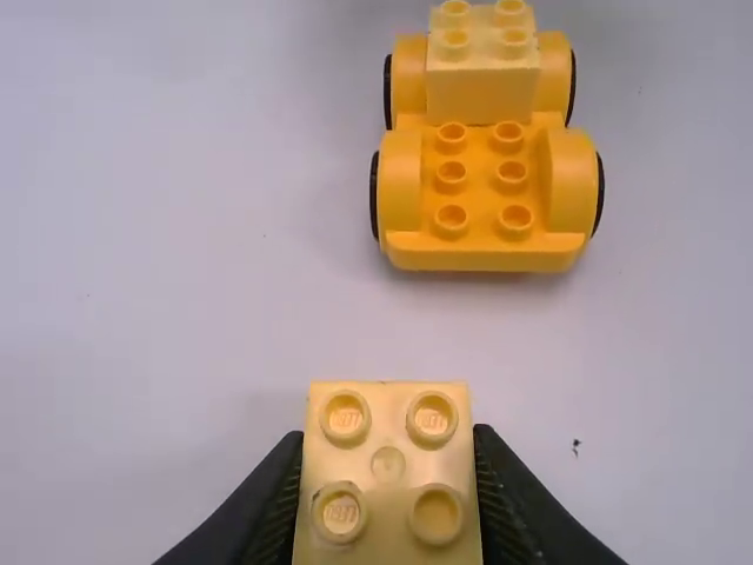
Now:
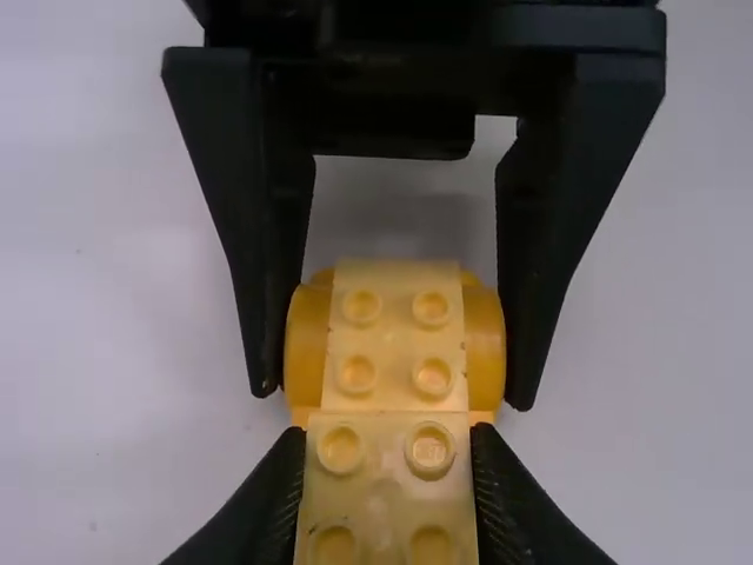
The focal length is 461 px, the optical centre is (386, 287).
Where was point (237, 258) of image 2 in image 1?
moved
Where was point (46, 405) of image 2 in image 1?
[224, 172]
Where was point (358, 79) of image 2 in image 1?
out of view
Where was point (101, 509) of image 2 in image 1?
[272, 231]
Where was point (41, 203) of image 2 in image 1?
[210, 55]
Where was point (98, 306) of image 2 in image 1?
[259, 114]
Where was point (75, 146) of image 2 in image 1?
[233, 21]
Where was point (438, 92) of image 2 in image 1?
out of view
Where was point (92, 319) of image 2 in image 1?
[255, 121]
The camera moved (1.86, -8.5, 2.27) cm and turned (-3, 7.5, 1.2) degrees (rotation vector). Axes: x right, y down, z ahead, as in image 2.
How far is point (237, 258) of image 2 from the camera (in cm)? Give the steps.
Match in image 1: it moved, so can't triangulate
Depth by eye ≈ 10.2 cm
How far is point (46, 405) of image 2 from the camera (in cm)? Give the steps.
Match in image 1: (224, 172)
Lens distortion: small
Corrected for the turn = (224, 172) rotated by (3, -7.5, -1.2) degrees = (147, 143)
Parallax in y = 143 − 405 = -262 px
Pixels from centre = 143 − 287 = -144 px
Depth = (focal length × move down − pixels from centre × move ahead) ÷ parallax = (461 × (-8.5) − (-144) × 2.27) ÷ (-262) = (-3918.5 − (-326.88)) ÷ (-262) = -3591.62 ÷ (-262) = 13.7 cm
